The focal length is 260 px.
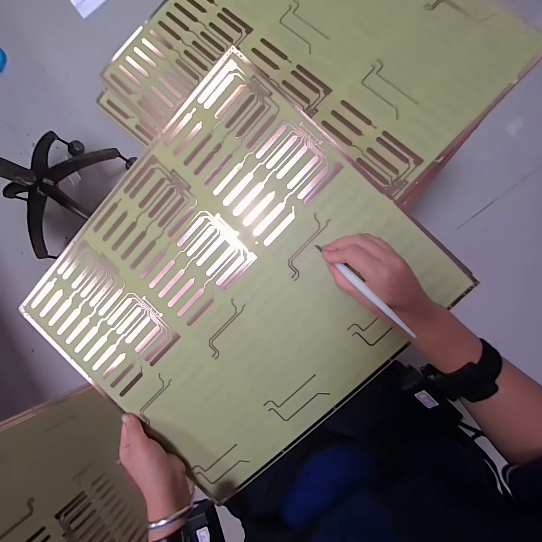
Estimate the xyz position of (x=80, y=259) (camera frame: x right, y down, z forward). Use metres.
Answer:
(-0.286, -0.017, 0.386)

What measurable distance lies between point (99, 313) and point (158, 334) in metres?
0.093

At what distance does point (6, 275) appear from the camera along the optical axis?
1031mm

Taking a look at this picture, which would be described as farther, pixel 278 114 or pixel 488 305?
pixel 488 305

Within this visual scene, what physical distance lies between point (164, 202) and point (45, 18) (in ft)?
6.243

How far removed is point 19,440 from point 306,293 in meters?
0.771

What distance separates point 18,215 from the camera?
3.332 ft

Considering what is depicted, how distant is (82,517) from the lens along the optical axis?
57.5cm

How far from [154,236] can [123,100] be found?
246mm

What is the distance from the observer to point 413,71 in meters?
0.341

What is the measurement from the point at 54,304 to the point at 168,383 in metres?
0.213

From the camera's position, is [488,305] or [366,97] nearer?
[366,97]

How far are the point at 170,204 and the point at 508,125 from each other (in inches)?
77.14

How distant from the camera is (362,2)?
362 millimetres

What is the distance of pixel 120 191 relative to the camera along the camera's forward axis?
363 mm

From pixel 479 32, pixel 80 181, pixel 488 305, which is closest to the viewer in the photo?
pixel 479 32

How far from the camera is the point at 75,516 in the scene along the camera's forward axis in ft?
1.863

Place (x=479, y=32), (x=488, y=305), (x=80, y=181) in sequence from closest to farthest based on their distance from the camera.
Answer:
(x=479, y=32)
(x=488, y=305)
(x=80, y=181)

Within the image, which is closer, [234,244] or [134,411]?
[234,244]

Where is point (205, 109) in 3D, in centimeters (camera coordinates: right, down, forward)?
(-8.7, -21.3, 34.1)

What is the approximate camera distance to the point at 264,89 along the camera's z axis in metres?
0.331

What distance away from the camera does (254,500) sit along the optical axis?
38.7 cm

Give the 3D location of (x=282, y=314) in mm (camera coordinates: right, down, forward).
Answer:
(16, 59, 348)
